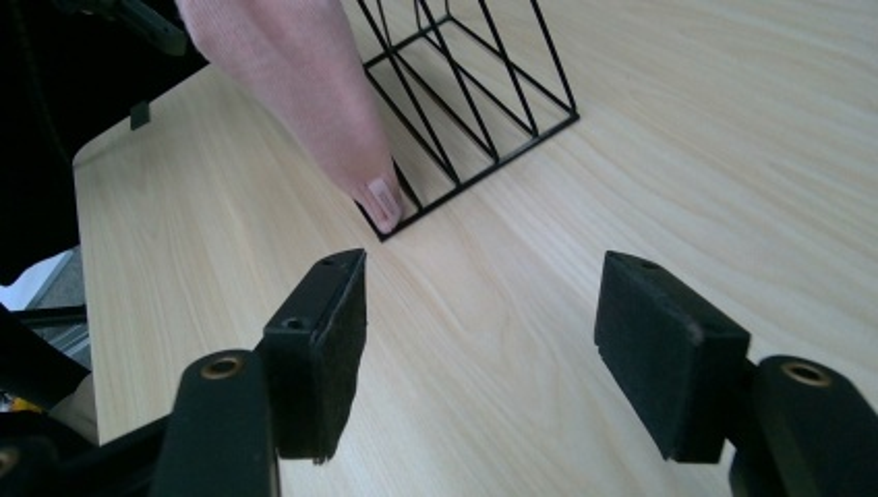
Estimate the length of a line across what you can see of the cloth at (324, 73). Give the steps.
Real span ≈ 5.5 cm
Edge pixels: (280, 119), (354, 43)
Apparent span = √((354 − 280)² + (119 − 43)²) = 106 px
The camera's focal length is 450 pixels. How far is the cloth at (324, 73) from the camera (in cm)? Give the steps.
Distance = focal length × real span / apparent span = 450 × 5.5 / 106 = 23.3 cm
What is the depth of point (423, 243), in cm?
29.3
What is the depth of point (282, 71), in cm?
21.5
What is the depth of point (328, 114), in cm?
23.5
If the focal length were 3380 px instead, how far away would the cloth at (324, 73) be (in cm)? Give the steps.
Distance = focal length × real span / apparent span = 3380 × 5.5 / 106 = 175.4 cm
